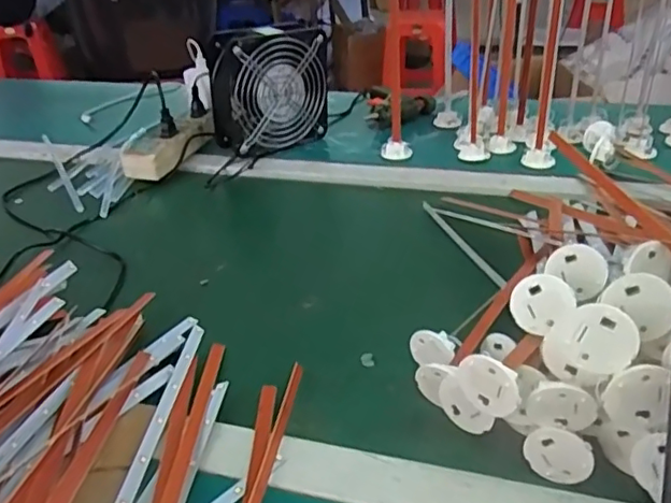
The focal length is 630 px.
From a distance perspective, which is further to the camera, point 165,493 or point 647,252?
point 647,252

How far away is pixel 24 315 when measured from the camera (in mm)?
457

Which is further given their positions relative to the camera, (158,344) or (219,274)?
(219,274)

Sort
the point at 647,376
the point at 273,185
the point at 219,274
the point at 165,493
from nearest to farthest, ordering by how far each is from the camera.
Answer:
the point at 647,376
the point at 165,493
the point at 219,274
the point at 273,185

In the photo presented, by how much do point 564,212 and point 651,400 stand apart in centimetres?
29.3

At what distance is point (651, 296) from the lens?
346 mm

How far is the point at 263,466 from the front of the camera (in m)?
0.378

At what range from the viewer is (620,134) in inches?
32.31

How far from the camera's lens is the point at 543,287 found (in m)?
0.396

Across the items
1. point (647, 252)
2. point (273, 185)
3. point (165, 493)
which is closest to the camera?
point (165, 493)

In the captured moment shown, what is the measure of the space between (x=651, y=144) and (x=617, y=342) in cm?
55.1

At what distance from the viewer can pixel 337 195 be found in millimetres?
764

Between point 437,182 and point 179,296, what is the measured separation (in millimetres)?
346

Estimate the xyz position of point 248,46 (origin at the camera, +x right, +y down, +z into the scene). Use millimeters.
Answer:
(-107, -254, 776)

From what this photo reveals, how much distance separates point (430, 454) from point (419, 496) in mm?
52

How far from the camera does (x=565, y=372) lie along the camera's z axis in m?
0.372

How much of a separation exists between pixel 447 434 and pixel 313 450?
0.304ft

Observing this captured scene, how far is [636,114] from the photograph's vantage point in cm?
85.1

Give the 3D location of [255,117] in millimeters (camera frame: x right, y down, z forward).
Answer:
(-105, -175, 819)

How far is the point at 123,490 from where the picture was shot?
1.179 feet

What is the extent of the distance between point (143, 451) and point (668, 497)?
29.2 centimetres

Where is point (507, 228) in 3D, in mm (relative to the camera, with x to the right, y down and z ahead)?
(173, -23, 632)

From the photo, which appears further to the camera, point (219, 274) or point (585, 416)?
point (219, 274)
